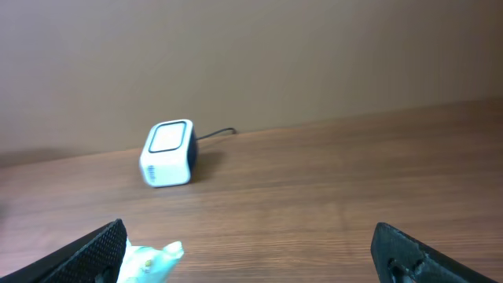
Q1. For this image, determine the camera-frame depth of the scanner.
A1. Around 466 millimeters

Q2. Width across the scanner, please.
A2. Around 110 millimeters

